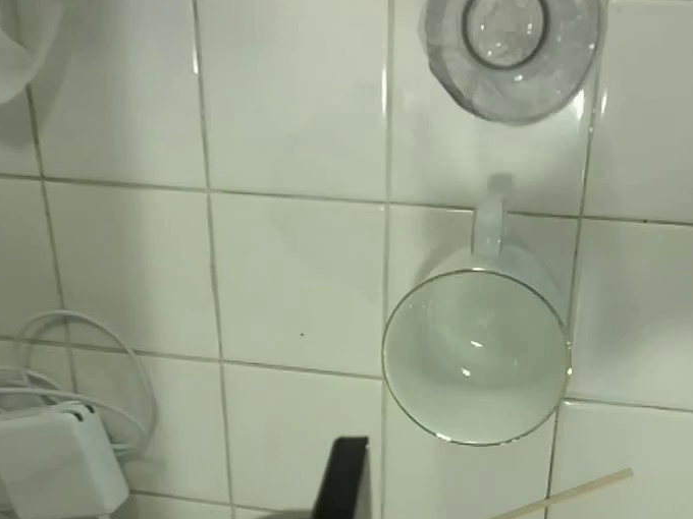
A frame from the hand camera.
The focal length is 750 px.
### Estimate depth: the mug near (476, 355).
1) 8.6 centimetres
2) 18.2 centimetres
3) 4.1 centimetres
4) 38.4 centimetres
4) 38.4 centimetres

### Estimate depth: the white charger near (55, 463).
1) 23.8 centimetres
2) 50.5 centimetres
2) 50.5 centimetres

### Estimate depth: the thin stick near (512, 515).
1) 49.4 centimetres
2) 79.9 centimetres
1) 49.4 centimetres

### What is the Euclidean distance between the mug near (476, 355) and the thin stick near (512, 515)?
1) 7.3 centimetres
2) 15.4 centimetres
2) 15.4 centimetres

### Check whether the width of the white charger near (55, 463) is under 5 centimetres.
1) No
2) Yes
1) No

